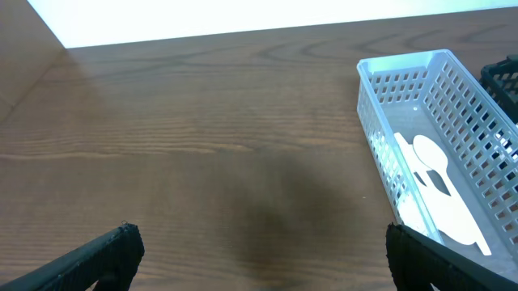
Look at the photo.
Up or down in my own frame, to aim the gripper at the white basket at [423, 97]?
down

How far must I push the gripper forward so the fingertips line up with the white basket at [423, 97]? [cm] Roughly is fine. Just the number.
33

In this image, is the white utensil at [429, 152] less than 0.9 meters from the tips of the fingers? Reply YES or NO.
YES.

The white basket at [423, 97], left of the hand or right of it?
right

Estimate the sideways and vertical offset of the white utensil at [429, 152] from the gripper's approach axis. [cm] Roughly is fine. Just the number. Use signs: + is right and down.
[23, 10]

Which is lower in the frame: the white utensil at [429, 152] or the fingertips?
The fingertips.

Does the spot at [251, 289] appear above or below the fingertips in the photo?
Below.

